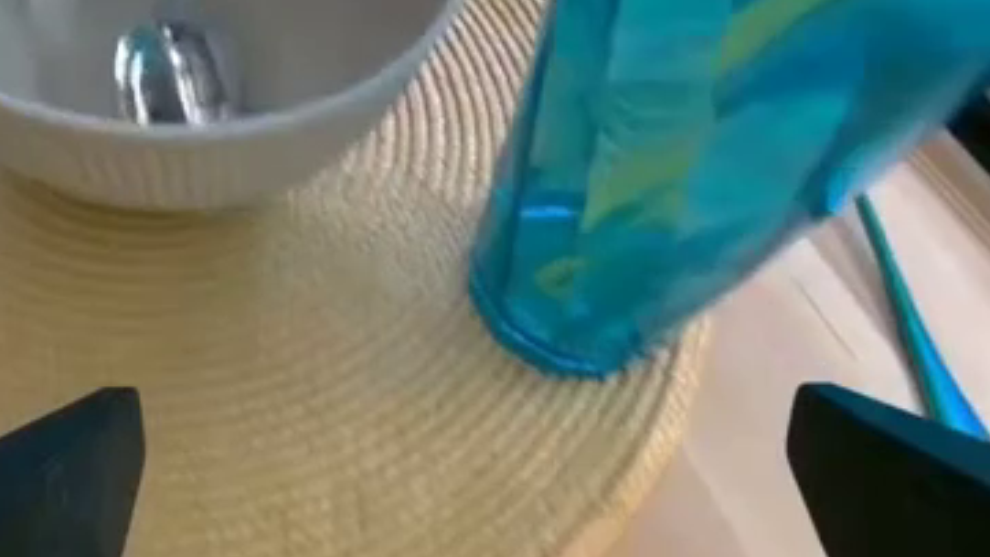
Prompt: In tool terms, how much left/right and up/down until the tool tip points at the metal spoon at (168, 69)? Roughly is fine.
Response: Adjust 0.08 meters to the left and 0.02 meters up.

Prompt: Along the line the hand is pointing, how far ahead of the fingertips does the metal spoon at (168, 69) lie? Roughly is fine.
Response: Around 0.17 meters to go.

